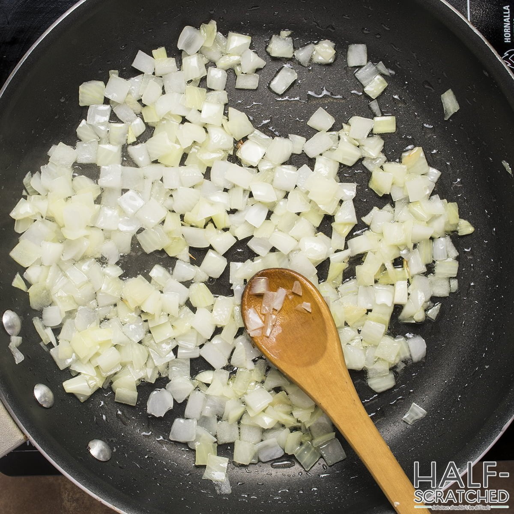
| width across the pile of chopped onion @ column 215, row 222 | 24.0 cm. |
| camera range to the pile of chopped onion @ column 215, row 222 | 37.1 cm. |
